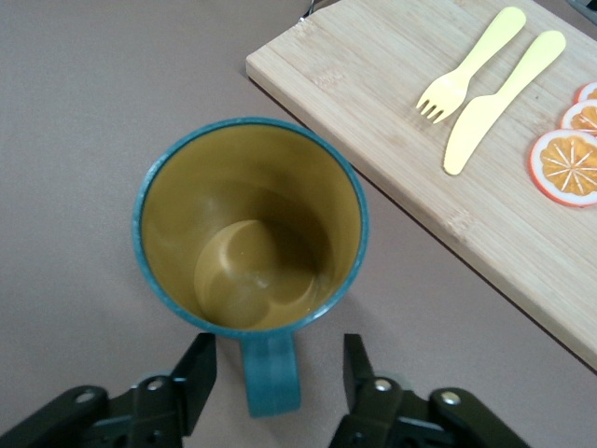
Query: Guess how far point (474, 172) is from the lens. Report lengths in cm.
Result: Point (474, 172) sits about 24.1 cm away.
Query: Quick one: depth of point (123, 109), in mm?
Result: Somewhere near 250 mm.
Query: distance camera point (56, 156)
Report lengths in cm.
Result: Estimated at 23.2 cm.
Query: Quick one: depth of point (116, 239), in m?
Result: I'd say 0.215 m.
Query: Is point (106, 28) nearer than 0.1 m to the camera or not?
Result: No.
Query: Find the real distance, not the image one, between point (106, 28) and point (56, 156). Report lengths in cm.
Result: Roughly 11.6 cm.
